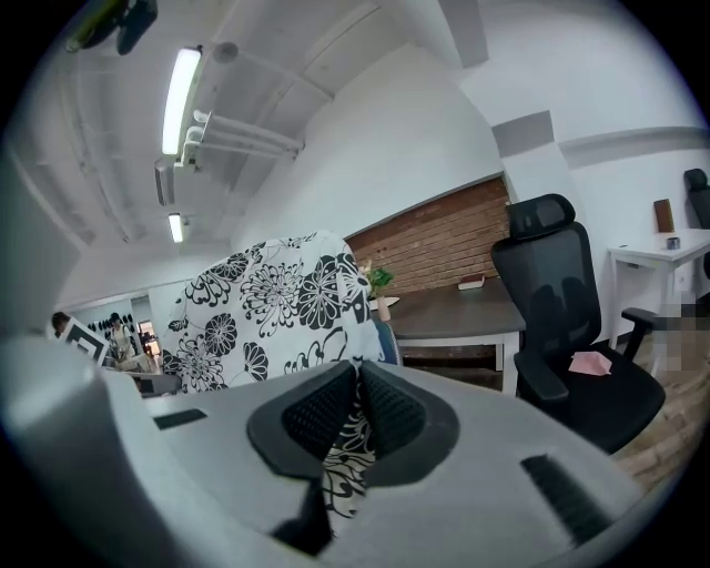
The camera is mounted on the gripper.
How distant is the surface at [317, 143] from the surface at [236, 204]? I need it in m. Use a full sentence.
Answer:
Measured point to point, the surface at [236, 204] and the surface at [317, 143] are 2.28 m apart.
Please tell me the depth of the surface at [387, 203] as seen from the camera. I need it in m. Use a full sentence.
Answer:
The distance from the camera to the surface at [387, 203] is 1.29 m.
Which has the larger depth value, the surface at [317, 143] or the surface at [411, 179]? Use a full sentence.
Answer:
In terms of distance to the camera, between the surface at [317, 143] and the surface at [411, 179] the larger belongs to the surface at [317, 143].
